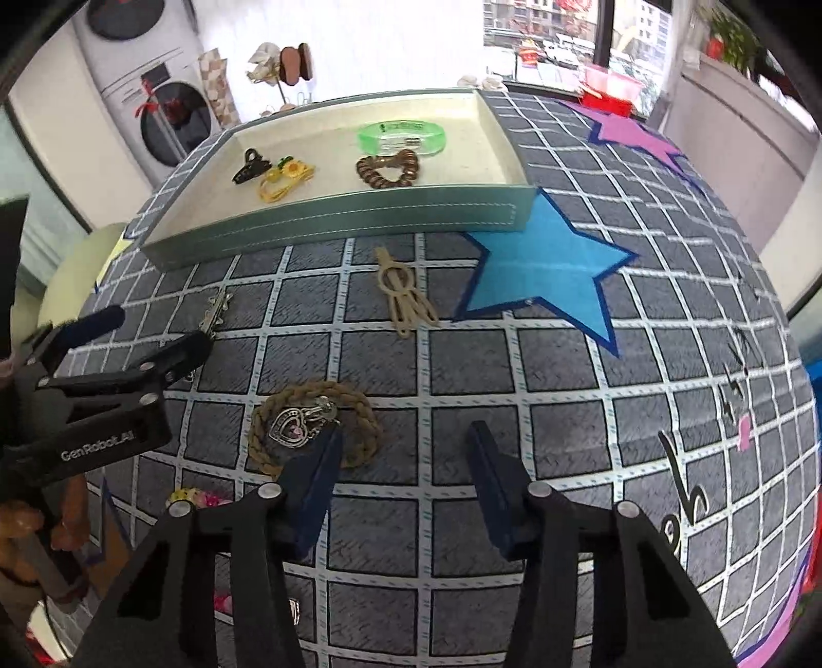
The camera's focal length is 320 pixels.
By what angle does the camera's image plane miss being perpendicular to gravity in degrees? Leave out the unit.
30
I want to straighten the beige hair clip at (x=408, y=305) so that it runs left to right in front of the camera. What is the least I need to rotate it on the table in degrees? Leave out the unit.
66
